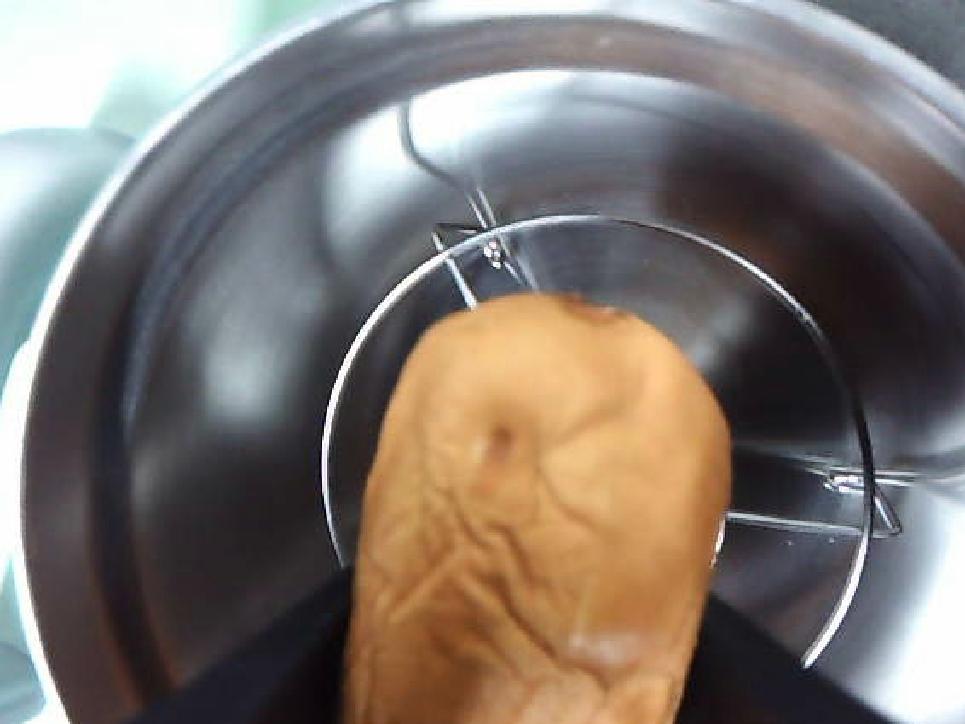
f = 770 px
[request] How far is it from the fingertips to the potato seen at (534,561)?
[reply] 4.5 centimetres
